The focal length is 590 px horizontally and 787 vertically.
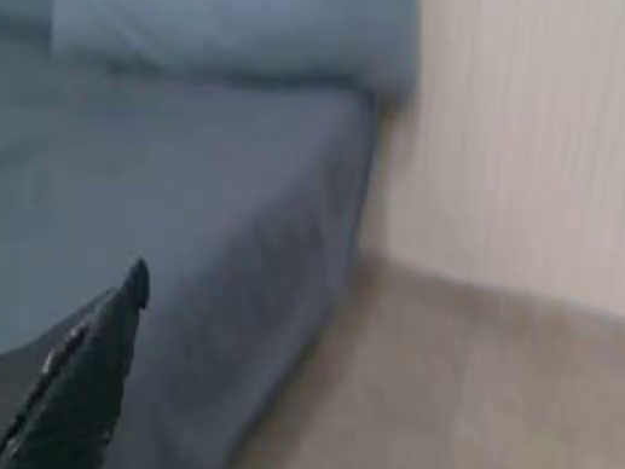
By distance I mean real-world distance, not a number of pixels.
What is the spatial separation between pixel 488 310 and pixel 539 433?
0.861ft

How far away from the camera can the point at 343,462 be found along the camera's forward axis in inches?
31.73

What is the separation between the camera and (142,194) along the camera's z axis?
2.173ft

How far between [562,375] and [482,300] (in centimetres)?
20.3

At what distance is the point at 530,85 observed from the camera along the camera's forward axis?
40.07 inches

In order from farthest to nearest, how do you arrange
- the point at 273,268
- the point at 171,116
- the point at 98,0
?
the point at 98,0
the point at 171,116
the point at 273,268

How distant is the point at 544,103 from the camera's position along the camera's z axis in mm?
1017

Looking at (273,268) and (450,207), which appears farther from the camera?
(450,207)

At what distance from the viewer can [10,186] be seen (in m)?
0.655

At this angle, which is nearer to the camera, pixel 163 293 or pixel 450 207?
pixel 163 293

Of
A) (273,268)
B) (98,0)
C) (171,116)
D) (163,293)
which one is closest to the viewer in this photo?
(163,293)

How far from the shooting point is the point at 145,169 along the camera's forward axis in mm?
709

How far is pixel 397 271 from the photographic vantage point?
3.894ft

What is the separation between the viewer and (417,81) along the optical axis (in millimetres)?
1088

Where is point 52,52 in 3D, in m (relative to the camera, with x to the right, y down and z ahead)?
(-0.460, -0.241, 1.078)

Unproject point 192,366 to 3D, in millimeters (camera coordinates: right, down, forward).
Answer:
(-113, 95, 563)

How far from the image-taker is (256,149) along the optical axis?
2.558 ft

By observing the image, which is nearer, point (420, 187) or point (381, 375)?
point (381, 375)

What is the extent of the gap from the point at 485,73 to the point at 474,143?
98mm

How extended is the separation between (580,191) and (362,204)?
1.301ft

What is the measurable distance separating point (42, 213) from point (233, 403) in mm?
246

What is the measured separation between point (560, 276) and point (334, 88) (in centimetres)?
50.3

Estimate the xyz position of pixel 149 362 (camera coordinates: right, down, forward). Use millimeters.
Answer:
(-136, 81, 499)
